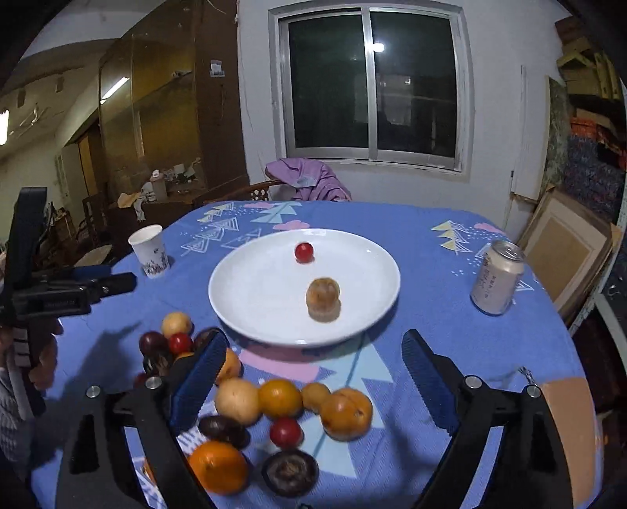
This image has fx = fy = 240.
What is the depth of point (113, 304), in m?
0.315
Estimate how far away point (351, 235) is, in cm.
40.0
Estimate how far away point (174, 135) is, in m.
1.133
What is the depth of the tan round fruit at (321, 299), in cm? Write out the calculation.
True span ≈ 3.6 cm
Opposite edges: (306, 301), (339, 298)
Apparent span = √((339 − 306)² + (301 − 298)²) = 33 px
Distance from the camera = focal length × true span / apparent span = 240 × 3.6 / 33 = 26.2 cm
